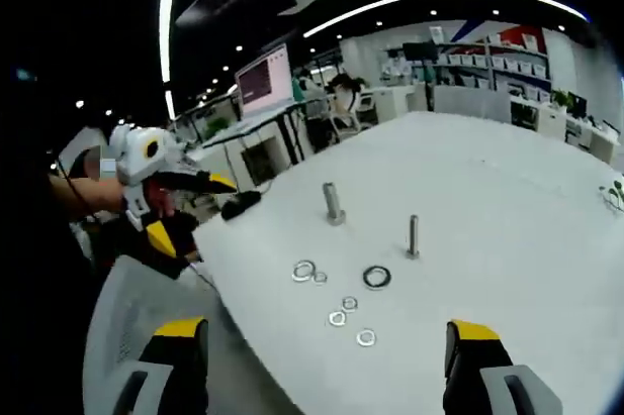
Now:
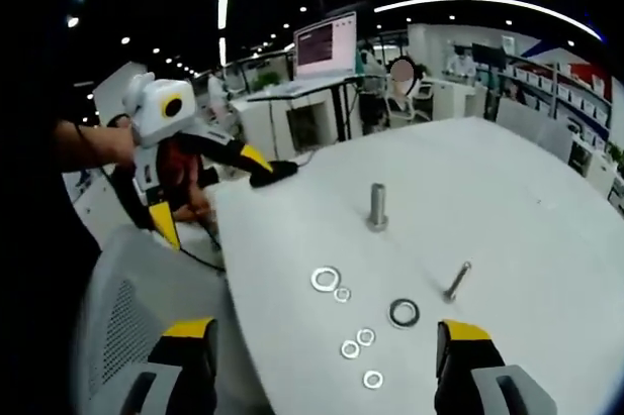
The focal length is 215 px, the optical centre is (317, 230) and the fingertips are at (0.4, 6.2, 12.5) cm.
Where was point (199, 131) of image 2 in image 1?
[172, 169]
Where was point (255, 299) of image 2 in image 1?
[246, 303]
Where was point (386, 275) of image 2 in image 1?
[353, 253]
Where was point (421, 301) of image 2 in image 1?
[388, 264]
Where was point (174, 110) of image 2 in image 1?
[152, 152]
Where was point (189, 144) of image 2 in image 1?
[165, 182]
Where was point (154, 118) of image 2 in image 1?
[138, 160]
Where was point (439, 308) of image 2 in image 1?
[406, 265]
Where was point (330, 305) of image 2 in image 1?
[311, 290]
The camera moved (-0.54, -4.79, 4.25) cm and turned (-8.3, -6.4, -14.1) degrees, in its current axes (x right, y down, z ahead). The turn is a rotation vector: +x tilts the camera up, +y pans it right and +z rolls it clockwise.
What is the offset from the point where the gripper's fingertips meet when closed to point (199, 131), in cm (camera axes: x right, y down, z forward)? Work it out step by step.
Match in image 1: (172, 169)
Lens distortion: too large to triangulate
Estimated depth ~ 22.1 cm
Right of the camera ~ -14.8 cm
Down from the camera ~ -12.5 cm
Offset = (right, down, depth) - fingertips = (-14.8, -12.5, 22.1) - (0.4, 6.2, 12.5) = (-15.2, -18.7, 9.6) cm
Between the fingers? no
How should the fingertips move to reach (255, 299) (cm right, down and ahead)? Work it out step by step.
Match in image 1: (246, 303)
Lens distortion: small
Without the rotation = (246, 303) rotated by (8.3, 6.4, 14.1) degrees = (263, 253)
Shift in y = 253 - 299 = -46 px
Pixels from centre = 253 - 230 = 23 px
Depth = (focal length * move down - pixels from centre * move ahead) / shift = (215 * (-4.79) - 23 * 4.25) / (-46) = (-1029.85 - 97.75) / (-46) = -1127.6 / (-46) = 24.5 cm
Right of the camera ~ -7.6 cm
Down from the camera ~ 8.4 cm
Offset = (right, down, depth) - fingertips = (-7.6, 8.4, 24.5) - (0.4, 6.2, 12.5) = (-8.0, 2.2, 12.0) cm
Between the fingers? no
